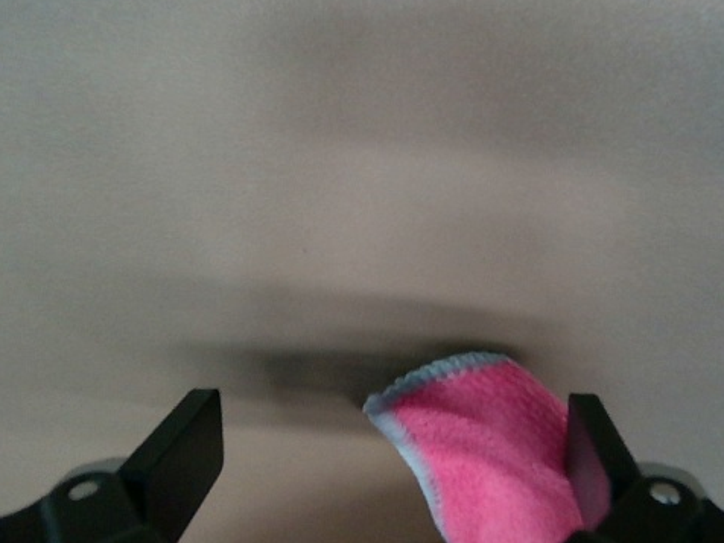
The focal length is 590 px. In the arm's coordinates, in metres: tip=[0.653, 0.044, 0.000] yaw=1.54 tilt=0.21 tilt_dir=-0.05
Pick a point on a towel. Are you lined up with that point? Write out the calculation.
Towel: pixel (473, 425)
Where the gripper would land: (400, 406)
Offset right in the picture ≈ 0.020 m
Offset up in the picture ≈ 0.005 m, ignoring height (the point only appears below the landing spot because of the viewpoint)
Picture right, in the arm's axes = (cos(yaw), sin(yaw)) = (cos(1.54), sin(1.54)) = (0.031, 1.000)
Picture up, in the arm's axes = (-sin(yaw), cos(yaw)) = (-1.000, 0.031)
Move = offset right × picture right + offset up × picture up = 0.020 × (0.031, 1.000) + 0.005 × (-1.000, 0.031) = (-0.004, 0.020) m
New position = tip + move = (0.653, 0.044) + (-0.004, 0.020) = (0.649, 0.064) m
Distance to move = √((-0.004)² + 0.020²) = 0.02040 m
Lined up (within 0.02 m)? 0.02040 ≥ 0.02, so no
